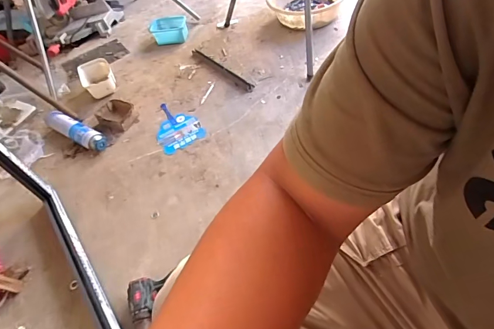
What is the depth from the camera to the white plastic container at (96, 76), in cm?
155.7
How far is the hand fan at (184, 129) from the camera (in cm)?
134.7
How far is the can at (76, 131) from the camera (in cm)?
135.0
